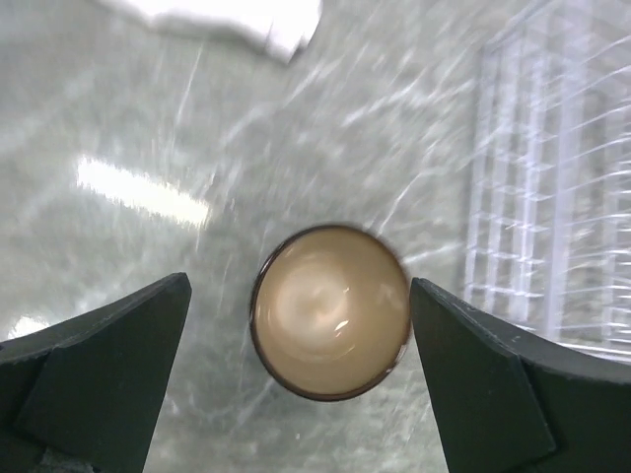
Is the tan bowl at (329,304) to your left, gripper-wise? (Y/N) N
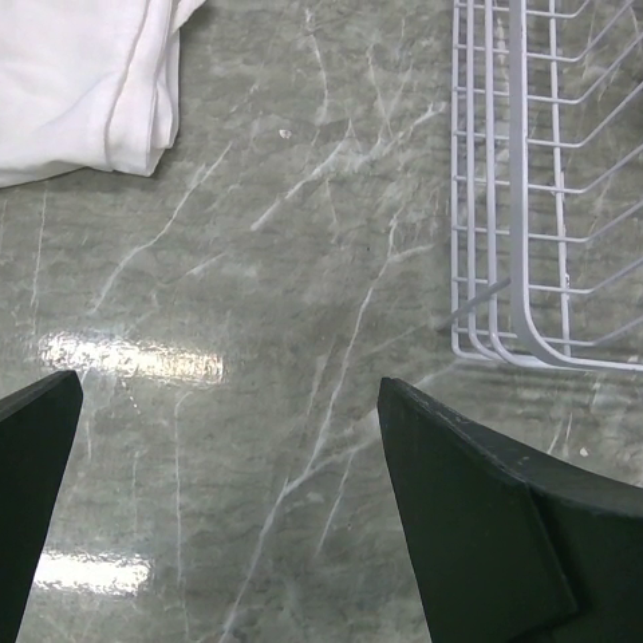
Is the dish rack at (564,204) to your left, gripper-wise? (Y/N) N
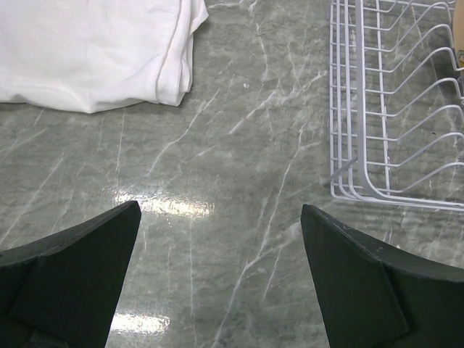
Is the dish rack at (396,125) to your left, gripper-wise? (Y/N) N
